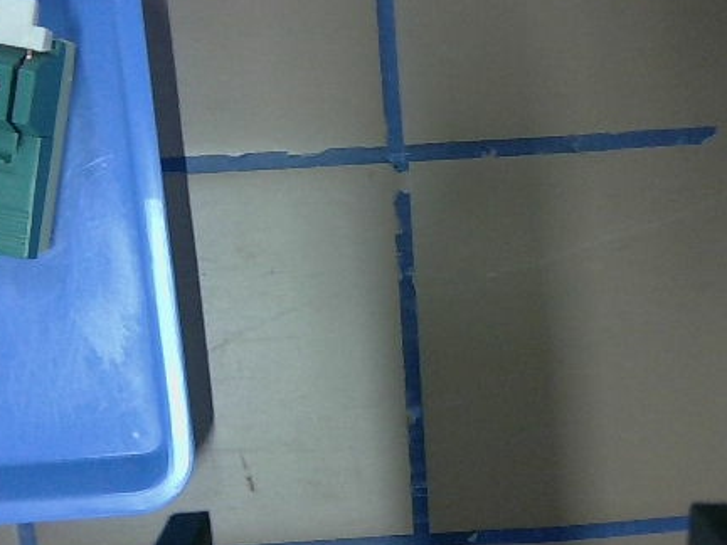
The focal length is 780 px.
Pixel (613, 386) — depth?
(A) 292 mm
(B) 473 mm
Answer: B
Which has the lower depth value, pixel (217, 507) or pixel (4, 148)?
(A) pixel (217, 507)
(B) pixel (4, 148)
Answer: B
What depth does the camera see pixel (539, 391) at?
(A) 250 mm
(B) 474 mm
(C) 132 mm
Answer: B
